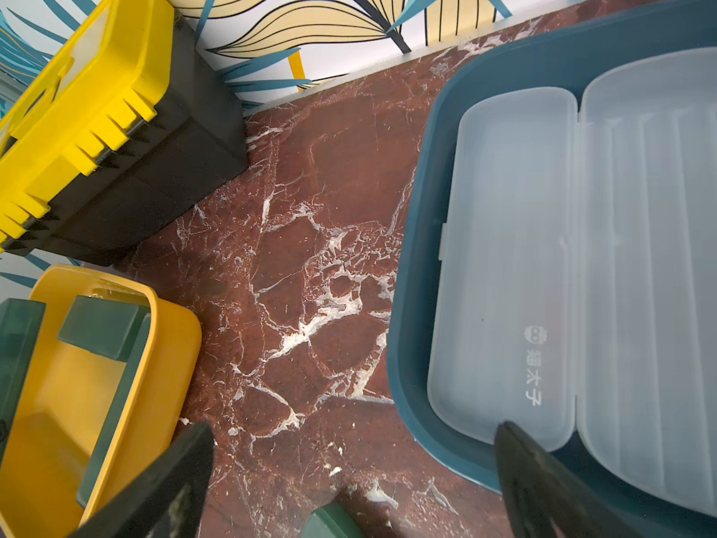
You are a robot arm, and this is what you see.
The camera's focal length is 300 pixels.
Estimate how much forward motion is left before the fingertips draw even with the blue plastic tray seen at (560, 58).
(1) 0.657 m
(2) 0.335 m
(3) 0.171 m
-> (3)
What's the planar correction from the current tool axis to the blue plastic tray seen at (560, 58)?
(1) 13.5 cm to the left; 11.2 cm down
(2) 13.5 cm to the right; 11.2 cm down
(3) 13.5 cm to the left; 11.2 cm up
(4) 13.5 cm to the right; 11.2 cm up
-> (4)
